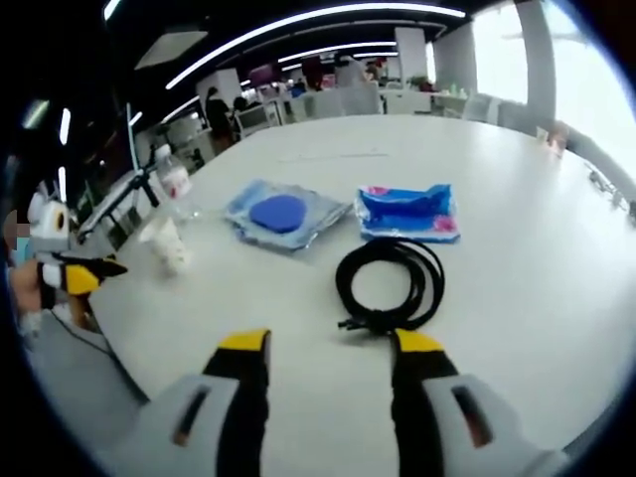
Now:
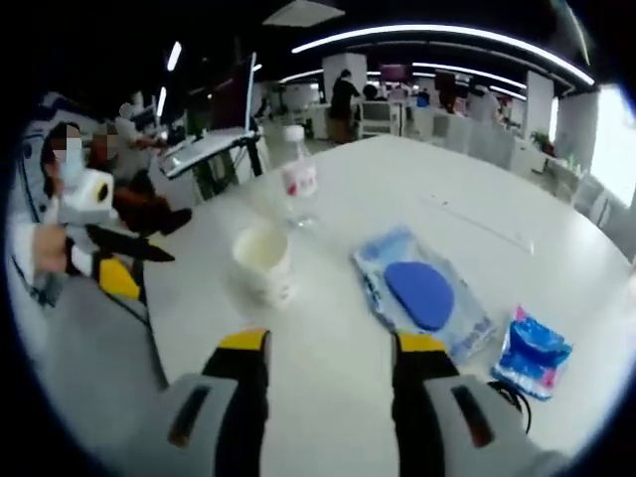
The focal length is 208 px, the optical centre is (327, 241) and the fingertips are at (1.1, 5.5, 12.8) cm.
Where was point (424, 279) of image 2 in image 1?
[279, 203]
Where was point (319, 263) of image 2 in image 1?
[204, 233]
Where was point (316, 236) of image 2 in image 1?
[202, 220]
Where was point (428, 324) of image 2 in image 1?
[284, 227]
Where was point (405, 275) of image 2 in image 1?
[263, 208]
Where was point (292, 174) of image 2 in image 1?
[170, 182]
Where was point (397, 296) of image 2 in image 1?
[260, 223]
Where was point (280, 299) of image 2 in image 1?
[179, 262]
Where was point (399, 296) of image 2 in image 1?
[261, 222]
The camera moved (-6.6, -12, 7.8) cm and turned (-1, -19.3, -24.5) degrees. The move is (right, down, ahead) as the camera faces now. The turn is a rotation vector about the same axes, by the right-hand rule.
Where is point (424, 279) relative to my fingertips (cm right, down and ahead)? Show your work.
Same point in image 1: (279, 203)
Lens distortion: too large to triangulate
Depth by eye ≈ 25.0 cm
Right of the camera ≈ 12.8 cm
Down from the camera ≈ 5.1 cm
Offset = (right, down, depth) - fingertips = (12.8, 5.1, 25.0) - (1.1, 5.5, 12.8) = (11.7, -0.4, 12.2) cm
Is that point where the fingertips would close? no
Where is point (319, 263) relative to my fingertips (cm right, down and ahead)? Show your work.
Same point in image 1: (204, 233)
Lens distortion: too large to triangulate
Depth by eye ≈ 30.8 cm
Right of the camera = (x - centre x) · depth / focal length = (319 - 327) · 30.8 / 208 = -1.2 cm
Down from the camera = (y - centre y) · depth / focal length = (263 - 241) · 30.8 / 208 = 3.3 cm
Offset = (right, down, depth) - fingertips = (-1.2, 3.3, 30.8) - (1.1, 5.5, 12.8) = (-2.3, -2.2, 18.0) cm
Is that point where the fingertips would close? no
